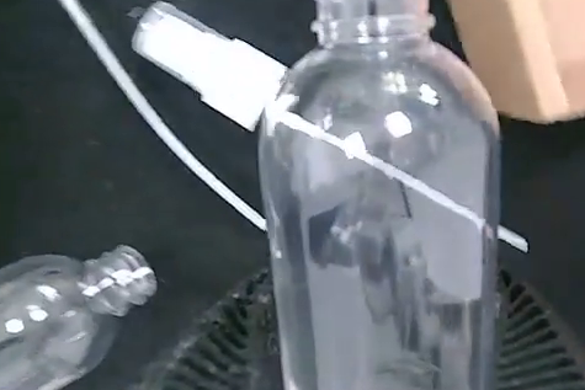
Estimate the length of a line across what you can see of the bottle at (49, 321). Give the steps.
Real size ≈ 4.2 cm
Opposite edges: (17, 262), (79, 376)
Size in pixels = √((79 - 17)² + (376 - 262)²) = 130 px
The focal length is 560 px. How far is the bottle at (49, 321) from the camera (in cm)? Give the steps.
Depth = focal length · real size / size in pixels = 560 · 4.2 / 130 = 18.1 cm
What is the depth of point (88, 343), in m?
0.18
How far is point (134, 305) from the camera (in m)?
0.20
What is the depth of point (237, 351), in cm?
12.9
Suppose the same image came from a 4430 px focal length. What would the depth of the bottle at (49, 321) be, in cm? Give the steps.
Depth = focal length · real size / size in pixels = 4430 · 4.2 / 130 = 143.1 cm
